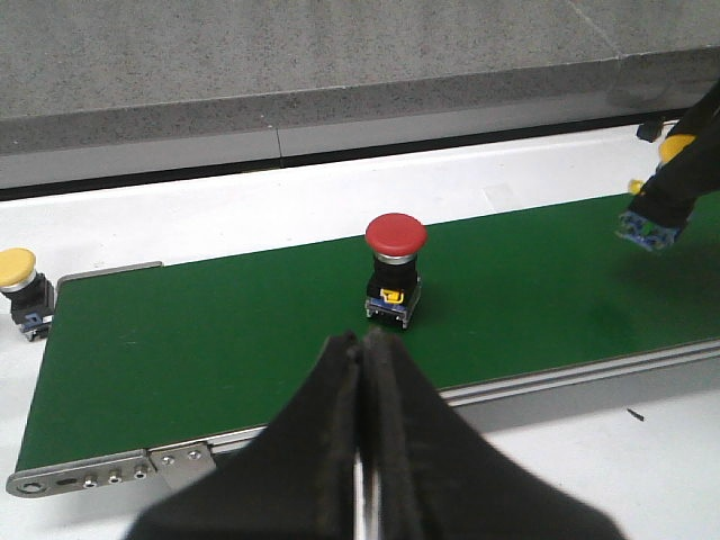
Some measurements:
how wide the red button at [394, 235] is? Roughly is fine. 4 cm
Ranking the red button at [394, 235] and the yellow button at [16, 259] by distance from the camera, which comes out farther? the yellow button
